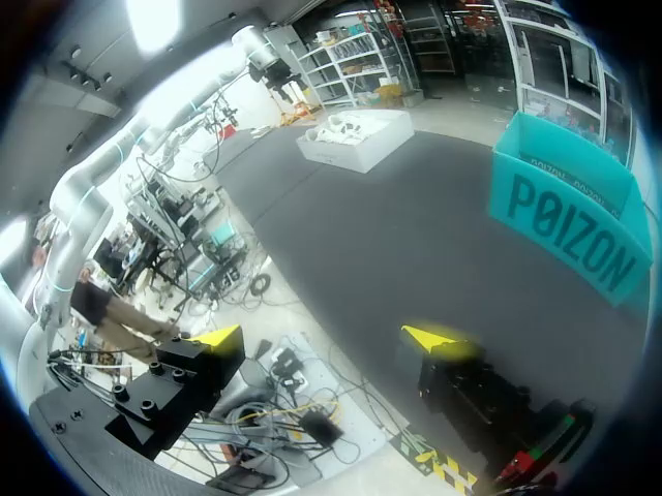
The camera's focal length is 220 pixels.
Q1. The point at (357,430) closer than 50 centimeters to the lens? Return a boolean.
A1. false

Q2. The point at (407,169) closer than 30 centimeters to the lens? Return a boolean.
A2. false

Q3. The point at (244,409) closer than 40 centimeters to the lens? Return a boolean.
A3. false

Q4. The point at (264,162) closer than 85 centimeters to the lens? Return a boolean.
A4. false

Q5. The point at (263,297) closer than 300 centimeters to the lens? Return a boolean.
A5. true

